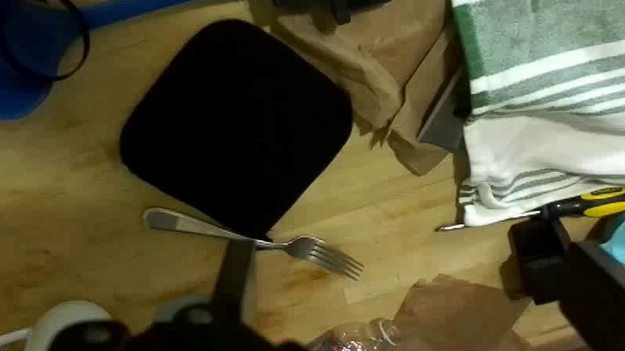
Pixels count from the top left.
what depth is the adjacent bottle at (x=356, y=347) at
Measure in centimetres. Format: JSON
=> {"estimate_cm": 63.7}
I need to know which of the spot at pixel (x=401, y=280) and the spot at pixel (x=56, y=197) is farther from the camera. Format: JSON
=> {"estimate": "spot at pixel (x=401, y=280)"}
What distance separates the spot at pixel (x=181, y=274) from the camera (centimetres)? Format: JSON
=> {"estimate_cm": 55.0}
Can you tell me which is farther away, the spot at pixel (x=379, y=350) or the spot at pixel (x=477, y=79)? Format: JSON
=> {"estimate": "spot at pixel (x=379, y=350)"}
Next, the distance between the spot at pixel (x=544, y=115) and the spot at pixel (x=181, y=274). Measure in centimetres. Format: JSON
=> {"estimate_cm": 35.9}
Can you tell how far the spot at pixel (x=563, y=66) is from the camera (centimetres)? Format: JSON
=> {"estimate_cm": 46.6}
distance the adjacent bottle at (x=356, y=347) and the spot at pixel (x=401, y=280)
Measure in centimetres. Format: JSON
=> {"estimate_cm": 10.2}
